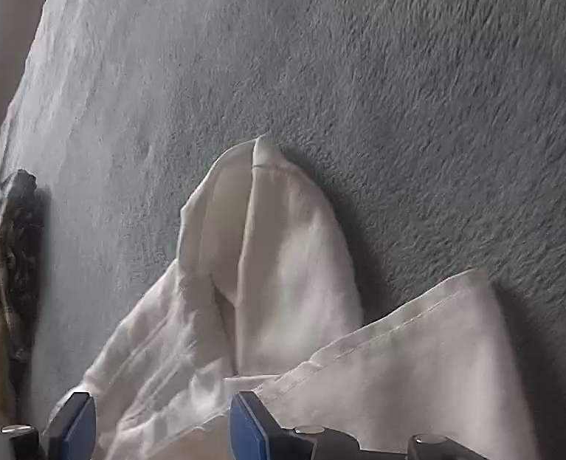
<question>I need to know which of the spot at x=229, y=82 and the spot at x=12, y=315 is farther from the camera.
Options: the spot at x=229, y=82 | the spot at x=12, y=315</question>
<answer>the spot at x=12, y=315</answer>
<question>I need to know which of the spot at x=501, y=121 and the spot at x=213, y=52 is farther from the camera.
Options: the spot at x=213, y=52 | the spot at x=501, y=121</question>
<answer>the spot at x=213, y=52</answer>
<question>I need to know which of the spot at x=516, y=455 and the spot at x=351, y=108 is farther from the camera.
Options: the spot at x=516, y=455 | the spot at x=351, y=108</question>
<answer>the spot at x=351, y=108</answer>
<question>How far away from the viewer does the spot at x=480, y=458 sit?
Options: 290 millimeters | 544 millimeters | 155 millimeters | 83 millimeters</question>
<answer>83 millimeters</answer>
